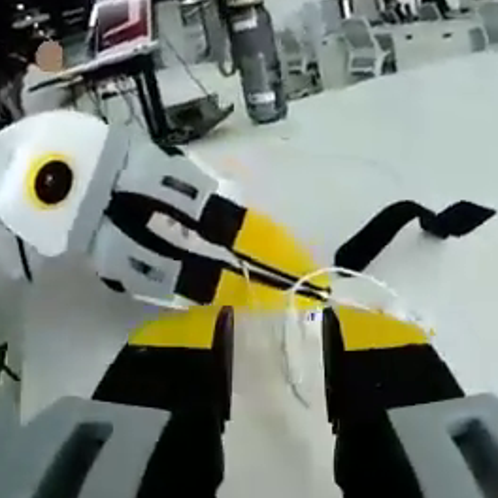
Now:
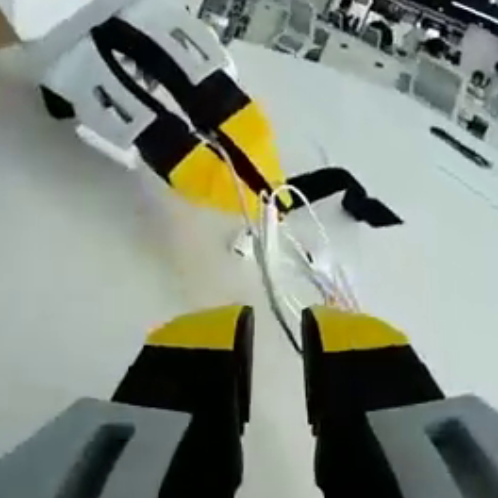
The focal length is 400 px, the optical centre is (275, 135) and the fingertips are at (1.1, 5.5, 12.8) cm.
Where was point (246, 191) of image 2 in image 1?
[277, 291]
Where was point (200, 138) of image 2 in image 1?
[230, 258]
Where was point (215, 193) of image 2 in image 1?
[256, 301]
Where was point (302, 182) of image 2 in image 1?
[362, 237]
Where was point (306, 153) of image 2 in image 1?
[382, 189]
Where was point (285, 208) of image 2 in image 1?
[324, 288]
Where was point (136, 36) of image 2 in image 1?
[139, 200]
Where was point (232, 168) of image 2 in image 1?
[254, 280]
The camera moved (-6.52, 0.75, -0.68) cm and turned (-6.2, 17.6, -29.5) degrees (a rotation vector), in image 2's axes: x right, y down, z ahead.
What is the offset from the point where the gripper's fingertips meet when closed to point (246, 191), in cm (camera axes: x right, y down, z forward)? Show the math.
In image 1: (277, 291)
Lens distortion: small
Without the rotation = (277, 291) rotated by (6.2, -17.6, 29.5) degrees = (87, 202)
Disparity in x = 87 − 246 = -159 px
Pixels from centre = 87 − 275 = -188 px
Depth = (focal length × move right − pixels from centre × move ahead) ÷ disparity = (400 × (-6.52) − (-188) × (-0.68)) ÷ (-159) = (-2608 − 127.84) ÷ (-159) = -2735.84 ÷ (-159) = 17.2 cm
Right of the camera = (x − centre x) × depth ÷ focal length = (246 − 275) × 17.2 ÷ 400 = -1.2 cm
Down from the camera = (y − centre y) × depth ÷ focal length = (191 − 135) × 17.2 ÷ 400 = 2.4 cm
Offset = (right, down, depth) − fingertips = (-1.2, 2.4, 17.2) − (1.1, 5.5, 12.8) = (-2.3, -3.1, 4.4) cm
Between the fingers? no
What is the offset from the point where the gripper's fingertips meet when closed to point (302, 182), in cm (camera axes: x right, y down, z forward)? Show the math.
In image 1: (362, 237)
Lens distortion: small
Without the rotation = (362, 237) rotated by (6.2, -17.6, 29.5) degrees = (193, 191)
Disparity in x = 193 − 302 = -109 px
Pixels from centre = 193 − 275 = -82 px
Depth = (focal length × move right − pixels from centre × move ahead) ÷ disparity = (400 × (-6.52) − (-82) × (-0.68)) ÷ (-109) = (-2608 − 55.76) ÷ (-109) = -2663.76 ÷ (-109) = 24.4 cm
Right of the camera = (x − centre x) × depth ÷ focal length = (302 − 275) × 24.4 ÷ 400 = 1.6 cm
Down from the camera = (y − centre y) × depth ÷ focal length = (182 − 135) × 24.4 ÷ 400 = 2.9 cm
Offset = (right, down, depth) − fingertips = (1.6, 2.9, 24.4) − (1.1, 5.5, 12.8) = (0.5, -2.6, 11.6) cm
Between the fingers? no
